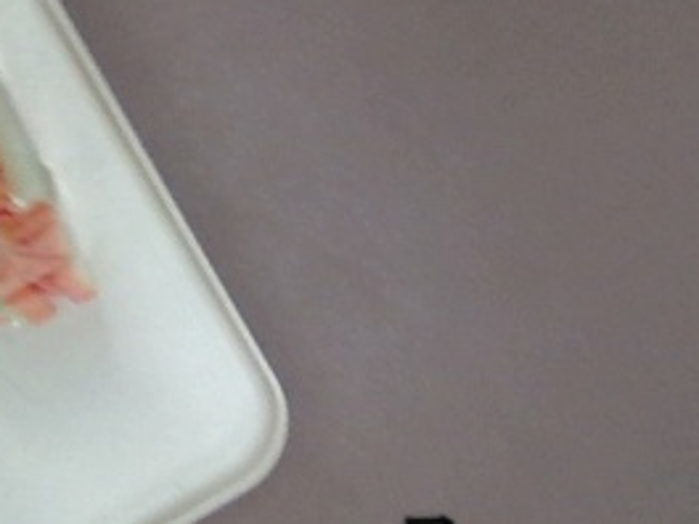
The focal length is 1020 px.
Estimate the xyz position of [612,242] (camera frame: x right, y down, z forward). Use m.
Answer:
(0.112, -0.010, 0.469)

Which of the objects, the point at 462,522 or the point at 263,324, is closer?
the point at 263,324

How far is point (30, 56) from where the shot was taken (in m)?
0.397

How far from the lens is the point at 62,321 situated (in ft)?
1.357

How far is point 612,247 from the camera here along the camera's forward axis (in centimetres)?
46.9

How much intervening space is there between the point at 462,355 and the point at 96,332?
158 millimetres

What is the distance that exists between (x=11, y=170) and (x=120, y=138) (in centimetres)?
5.2

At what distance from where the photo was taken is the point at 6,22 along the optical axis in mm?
393

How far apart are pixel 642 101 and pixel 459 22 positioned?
8.9 centimetres

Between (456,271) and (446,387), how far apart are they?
2.00 inches

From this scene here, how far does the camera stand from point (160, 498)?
43.2 centimetres

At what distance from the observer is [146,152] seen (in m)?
0.415

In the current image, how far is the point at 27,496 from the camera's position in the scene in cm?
41.8

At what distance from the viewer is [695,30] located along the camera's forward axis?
466 millimetres

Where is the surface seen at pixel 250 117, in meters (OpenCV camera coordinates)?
(-0.042, -0.061, 0.424)

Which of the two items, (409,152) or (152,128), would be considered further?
(409,152)

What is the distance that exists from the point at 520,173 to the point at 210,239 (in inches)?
5.39

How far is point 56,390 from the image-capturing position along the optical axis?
1.366ft

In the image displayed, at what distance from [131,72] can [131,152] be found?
0.108ft

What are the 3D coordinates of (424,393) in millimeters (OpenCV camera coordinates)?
(30, 56, 457)

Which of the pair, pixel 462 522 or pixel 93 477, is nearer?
pixel 93 477
